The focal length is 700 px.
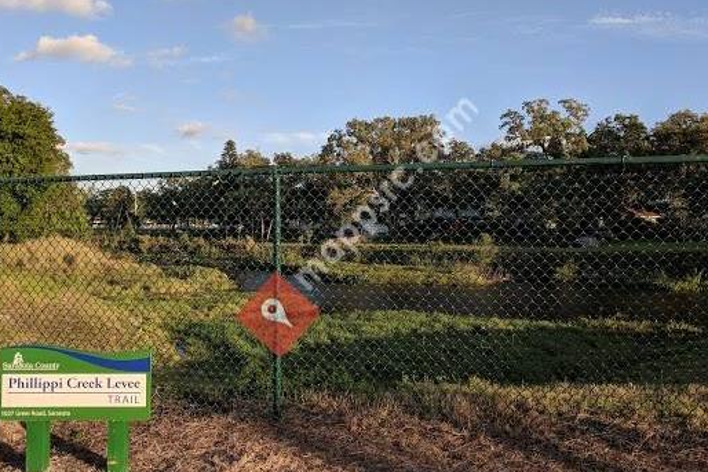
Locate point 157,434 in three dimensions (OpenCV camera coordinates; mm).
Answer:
(-1307, 1321, 4700)

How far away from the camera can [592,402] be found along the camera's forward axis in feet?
16.9

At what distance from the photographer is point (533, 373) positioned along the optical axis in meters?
11.8

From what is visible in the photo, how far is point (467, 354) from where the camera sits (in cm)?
1293

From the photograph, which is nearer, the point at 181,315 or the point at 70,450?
the point at 70,450

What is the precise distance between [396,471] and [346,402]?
1187 mm

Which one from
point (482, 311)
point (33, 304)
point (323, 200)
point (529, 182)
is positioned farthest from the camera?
point (323, 200)

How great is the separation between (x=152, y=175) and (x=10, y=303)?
33.2 feet

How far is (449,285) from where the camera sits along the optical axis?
2279 centimetres

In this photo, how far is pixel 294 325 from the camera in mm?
5086

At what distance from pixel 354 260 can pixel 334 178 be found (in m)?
4.58

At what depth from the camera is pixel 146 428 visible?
4802mm

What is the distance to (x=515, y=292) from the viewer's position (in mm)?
22018

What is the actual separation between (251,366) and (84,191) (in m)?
4.04

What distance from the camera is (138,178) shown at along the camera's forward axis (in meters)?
5.23

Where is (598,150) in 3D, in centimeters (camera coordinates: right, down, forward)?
(1209, -422, 3453)

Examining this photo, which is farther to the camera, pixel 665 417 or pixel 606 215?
pixel 606 215

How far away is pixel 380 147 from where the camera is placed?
142 ft

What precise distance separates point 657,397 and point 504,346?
828cm

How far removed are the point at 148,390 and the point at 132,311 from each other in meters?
12.8

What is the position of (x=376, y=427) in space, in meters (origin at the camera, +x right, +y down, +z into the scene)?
(0.15, 1.28, 4.71)

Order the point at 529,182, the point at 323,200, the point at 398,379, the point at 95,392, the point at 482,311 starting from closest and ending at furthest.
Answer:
1. the point at 95,392
2. the point at 398,379
3. the point at 482,311
4. the point at 529,182
5. the point at 323,200

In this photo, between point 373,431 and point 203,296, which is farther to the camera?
point 203,296
